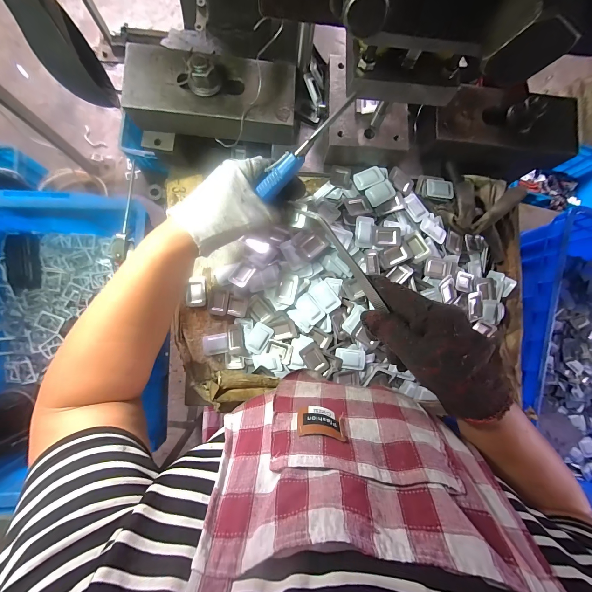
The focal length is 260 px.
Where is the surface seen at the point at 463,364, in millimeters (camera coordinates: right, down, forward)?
(148, 61, 232)

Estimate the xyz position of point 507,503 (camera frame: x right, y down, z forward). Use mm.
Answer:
(168, 165, 209)

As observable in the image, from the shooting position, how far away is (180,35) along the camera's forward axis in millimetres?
415

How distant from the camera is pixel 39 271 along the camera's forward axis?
53.2 cm

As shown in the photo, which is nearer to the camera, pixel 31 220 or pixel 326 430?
pixel 326 430

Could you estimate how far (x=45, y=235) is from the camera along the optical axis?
0.55 m

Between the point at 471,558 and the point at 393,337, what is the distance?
15.8 cm

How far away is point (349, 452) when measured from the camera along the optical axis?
217 mm

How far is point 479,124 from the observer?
0.34 m

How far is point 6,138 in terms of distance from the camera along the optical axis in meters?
1.27

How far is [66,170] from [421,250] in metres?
1.41

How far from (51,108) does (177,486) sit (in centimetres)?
169.2

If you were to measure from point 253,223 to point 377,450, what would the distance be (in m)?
0.23

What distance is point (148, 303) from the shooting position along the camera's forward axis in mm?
244

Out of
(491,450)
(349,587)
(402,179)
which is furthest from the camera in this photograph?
(402,179)

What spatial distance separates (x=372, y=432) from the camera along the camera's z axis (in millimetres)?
244

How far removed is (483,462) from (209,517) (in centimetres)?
24.2

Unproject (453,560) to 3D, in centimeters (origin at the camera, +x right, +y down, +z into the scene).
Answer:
(9.7, 16.3, 16.2)

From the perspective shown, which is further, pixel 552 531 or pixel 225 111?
pixel 225 111

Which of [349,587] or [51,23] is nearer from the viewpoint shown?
[349,587]

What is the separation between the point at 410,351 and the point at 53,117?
1737mm

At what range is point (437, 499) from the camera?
19.1cm

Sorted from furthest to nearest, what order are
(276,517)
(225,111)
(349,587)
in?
(225,111) → (276,517) → (349,587)
